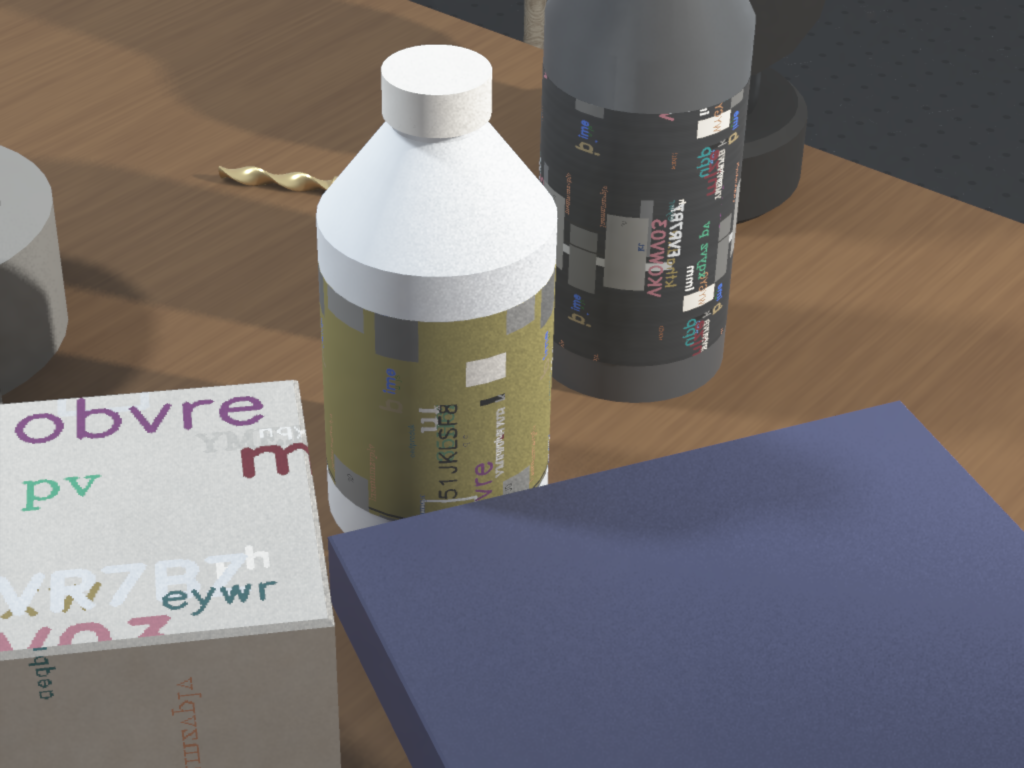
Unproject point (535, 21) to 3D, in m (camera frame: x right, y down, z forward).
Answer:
(0.030, -0.459, 2.543)

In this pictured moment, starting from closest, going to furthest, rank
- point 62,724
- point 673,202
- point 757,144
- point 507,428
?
point 62,724, point 507,428, point 673,202, point 757,144

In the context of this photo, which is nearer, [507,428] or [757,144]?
[507,428]

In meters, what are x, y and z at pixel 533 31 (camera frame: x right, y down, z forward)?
(0.027, -0.448, 2.551)

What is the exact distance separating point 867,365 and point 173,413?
436 millimetres

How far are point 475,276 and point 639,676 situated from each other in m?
0.116

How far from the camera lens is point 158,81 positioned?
0.855 m

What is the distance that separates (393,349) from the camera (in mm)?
559

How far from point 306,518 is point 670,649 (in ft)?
0.911

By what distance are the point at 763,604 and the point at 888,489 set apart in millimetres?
67

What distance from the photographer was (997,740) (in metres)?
0.512

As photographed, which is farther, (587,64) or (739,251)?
(739,251)

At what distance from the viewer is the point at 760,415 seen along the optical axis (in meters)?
0.668

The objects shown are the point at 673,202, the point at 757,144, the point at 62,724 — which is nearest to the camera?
the point at 62,724

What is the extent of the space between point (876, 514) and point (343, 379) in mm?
160

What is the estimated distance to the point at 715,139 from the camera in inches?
24.50

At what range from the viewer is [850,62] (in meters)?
2.907

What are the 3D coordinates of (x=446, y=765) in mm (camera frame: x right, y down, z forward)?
(-16, 95, 501)

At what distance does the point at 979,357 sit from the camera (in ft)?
2.290

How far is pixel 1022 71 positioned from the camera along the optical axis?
2.894 m

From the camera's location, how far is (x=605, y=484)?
0.594m

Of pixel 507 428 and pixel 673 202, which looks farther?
pixel 673 202

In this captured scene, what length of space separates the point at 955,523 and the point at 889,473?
0.028 metres
